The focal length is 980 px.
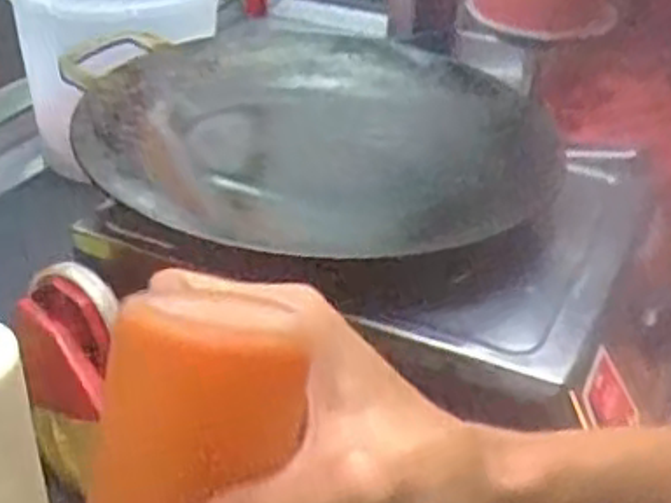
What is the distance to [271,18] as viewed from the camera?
120.1 centimetres

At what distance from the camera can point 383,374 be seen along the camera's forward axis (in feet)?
1.08

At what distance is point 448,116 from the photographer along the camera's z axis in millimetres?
734

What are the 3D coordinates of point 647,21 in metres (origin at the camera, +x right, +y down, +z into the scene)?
(0.284, -0.211, 0.908)

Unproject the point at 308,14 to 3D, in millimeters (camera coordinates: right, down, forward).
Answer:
(-34, -290, 1188)

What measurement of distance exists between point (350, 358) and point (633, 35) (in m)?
0.68

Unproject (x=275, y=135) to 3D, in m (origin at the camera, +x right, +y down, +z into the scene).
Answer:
(-0.042, -0.080, 0.670)

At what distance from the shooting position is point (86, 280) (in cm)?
56.4

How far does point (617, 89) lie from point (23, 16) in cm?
52.5

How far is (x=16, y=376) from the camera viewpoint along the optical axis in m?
0.43

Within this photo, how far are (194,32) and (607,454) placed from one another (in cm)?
58.4

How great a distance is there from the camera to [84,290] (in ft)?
1.84

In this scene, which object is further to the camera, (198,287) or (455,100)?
(455,100)

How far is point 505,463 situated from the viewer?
0.34m

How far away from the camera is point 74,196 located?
925 mm

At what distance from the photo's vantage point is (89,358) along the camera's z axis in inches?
21.92

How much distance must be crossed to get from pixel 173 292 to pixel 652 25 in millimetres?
730

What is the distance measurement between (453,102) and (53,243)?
0.41 meters

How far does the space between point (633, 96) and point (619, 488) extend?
62.6 centimetres
